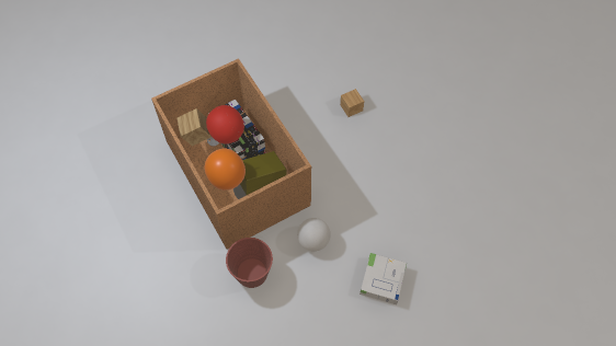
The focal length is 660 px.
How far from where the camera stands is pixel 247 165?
1.303 m

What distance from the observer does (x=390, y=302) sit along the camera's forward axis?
4.217 feet

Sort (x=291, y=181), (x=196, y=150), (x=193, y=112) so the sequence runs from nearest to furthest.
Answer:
(x=291, y=181), (x=193, y=112), (x=196, y=150)

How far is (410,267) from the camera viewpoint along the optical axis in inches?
52.12

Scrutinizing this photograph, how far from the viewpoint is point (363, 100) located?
57.95 inches

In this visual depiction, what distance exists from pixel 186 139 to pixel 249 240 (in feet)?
0.819

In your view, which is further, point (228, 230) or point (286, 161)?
point (286, 161)

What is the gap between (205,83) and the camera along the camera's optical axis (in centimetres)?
135.9

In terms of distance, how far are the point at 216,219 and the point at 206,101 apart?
0.985 ft

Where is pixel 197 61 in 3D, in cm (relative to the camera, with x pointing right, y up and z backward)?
(-26.7, 26.9, -157.2)

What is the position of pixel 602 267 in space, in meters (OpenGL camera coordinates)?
(0.577, -0.186, -1.327)

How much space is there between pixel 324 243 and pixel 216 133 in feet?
1.010

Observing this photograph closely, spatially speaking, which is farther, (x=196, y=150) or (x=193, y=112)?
(x=196, y=150)

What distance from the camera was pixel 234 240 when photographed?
1.321 metres

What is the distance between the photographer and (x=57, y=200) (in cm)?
139.1

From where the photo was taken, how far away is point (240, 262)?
1.316 meters

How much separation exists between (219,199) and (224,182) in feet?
0.555
